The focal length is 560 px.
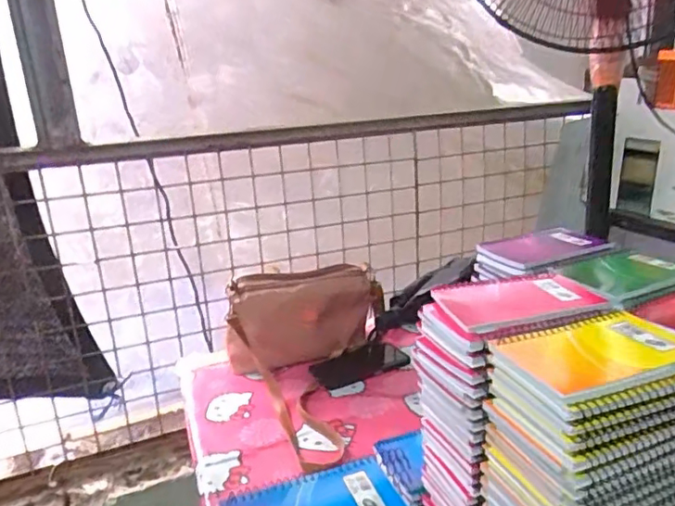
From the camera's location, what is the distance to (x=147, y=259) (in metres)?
0.981

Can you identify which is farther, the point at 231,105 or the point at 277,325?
the point at 231,105

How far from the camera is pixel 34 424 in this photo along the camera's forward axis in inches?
38.46

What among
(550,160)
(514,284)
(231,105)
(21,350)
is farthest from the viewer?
(550,160)

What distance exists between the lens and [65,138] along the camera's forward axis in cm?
84.9

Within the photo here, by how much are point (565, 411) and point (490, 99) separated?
98.2 centimetres

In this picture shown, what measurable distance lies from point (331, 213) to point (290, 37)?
0.358m

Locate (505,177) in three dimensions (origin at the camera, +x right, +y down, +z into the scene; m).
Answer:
(0.367, -0.165, 1.216)

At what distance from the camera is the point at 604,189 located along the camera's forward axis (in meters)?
1.114

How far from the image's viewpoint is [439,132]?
112.2cm

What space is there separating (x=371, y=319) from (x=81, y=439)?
571 millimetres

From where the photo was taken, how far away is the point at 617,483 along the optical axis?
36.1 cm

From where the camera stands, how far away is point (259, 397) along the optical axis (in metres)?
0.879

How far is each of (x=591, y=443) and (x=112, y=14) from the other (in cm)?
104.6

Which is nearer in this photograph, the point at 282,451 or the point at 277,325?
the point at 282,451

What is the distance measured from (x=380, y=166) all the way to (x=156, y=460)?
2.300 ft

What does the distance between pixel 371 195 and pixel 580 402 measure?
0.789m

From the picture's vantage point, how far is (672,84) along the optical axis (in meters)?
1.066

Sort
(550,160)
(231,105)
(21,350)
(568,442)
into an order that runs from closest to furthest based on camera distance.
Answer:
(568,442)
(21,350)
(231,105)
(550,160)

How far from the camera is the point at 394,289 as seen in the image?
1175 millimetres

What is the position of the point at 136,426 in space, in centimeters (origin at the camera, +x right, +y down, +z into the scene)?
(-36.9, 32.0, 104.2)

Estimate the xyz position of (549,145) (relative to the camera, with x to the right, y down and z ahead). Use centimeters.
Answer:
(46.8, -23.8, 122.9)

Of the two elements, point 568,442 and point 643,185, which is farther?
point 643,185
